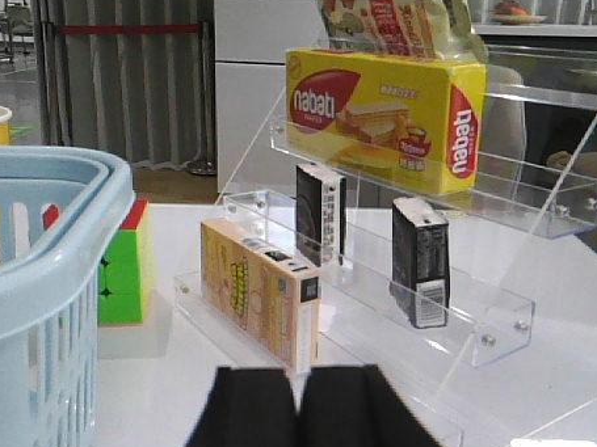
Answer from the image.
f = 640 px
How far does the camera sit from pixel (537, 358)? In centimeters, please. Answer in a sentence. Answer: Looking through the camera, pixel (537, 358) is about 54.4 cm away.
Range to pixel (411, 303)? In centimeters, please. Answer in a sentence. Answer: Along the camera's viewing axis, pixel (411, 303) is 42.3 cm out.
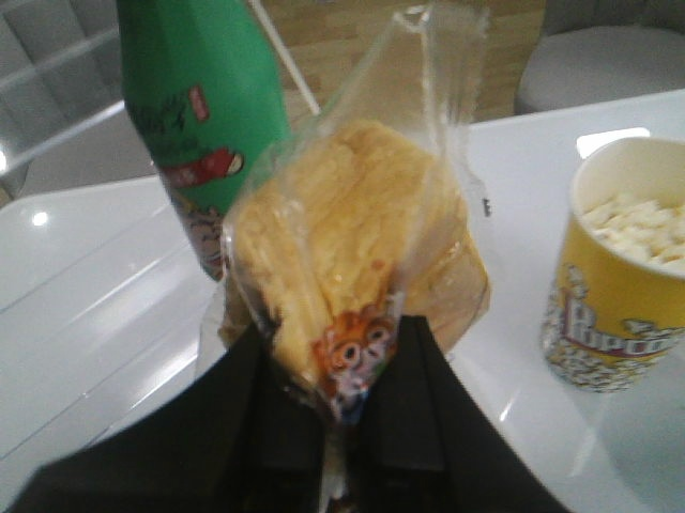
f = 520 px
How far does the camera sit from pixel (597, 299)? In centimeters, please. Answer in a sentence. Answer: Looking through the camera, pixel (597, 299) is about 34.0 cm away.
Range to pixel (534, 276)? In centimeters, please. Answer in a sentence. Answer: Along the camera's viewing axis, pixel (534, 276) is 51.0 cm out.
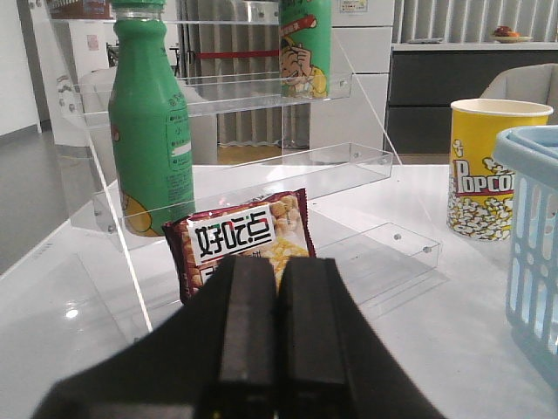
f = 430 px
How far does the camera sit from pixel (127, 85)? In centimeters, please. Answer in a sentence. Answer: Looking through the camera, pixel (127, 85) is about 34.4 cm away.
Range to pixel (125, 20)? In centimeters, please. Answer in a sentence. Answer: Along the camera's viewing axis, pixel (125, 20) is 33.0 cm out.
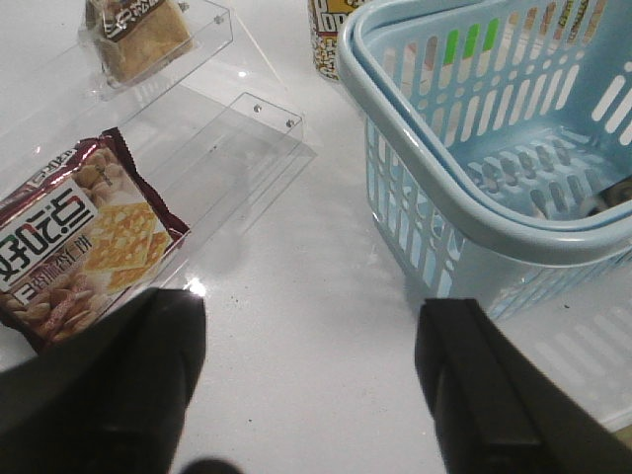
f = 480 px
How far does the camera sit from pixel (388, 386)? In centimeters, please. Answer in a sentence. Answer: Looking through the camera, pixel (388, 386) is about 37.0 cm away.
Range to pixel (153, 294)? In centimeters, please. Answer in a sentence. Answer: Along the camera's viewing axis, pixel (153, 294) is 10.5 cm out.
